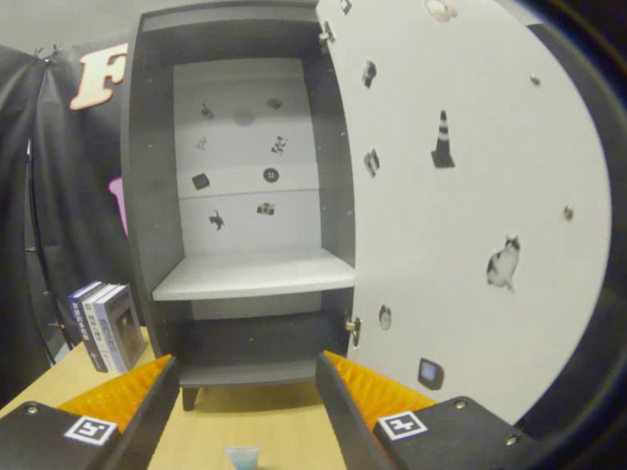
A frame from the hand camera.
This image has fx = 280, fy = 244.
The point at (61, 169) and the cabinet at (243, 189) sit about 66.2 centimeters from each other.
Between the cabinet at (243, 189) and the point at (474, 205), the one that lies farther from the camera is the cabinet at (243, 189).
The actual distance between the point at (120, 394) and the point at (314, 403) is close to 54.8 centimeters.
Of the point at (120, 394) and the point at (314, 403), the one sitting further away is the point at (314, 403).
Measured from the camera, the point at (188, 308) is 61.7 centimeters away.
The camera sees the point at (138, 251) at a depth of 35.1 centimeters.
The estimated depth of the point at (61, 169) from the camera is 63.0 centimeters.
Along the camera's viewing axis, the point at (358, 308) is 44.0 centimeters out.
